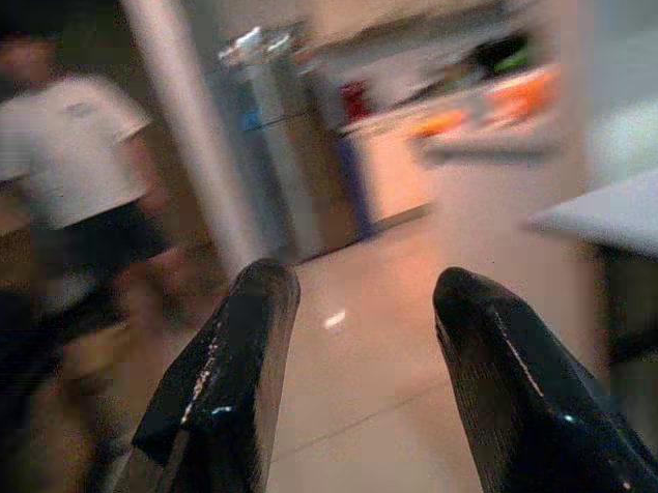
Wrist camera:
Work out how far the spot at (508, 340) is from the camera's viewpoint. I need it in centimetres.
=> It's roughly 6.8 cm from the lens.
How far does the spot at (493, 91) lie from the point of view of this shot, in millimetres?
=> That's 985 mm.
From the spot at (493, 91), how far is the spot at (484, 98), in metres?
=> Around 0.027 m.
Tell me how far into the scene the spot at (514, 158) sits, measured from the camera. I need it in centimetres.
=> 83.9 cm, roughly.
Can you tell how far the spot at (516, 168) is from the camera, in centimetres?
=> It's about 84.2 cm away.
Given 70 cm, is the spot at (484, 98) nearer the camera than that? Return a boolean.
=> False
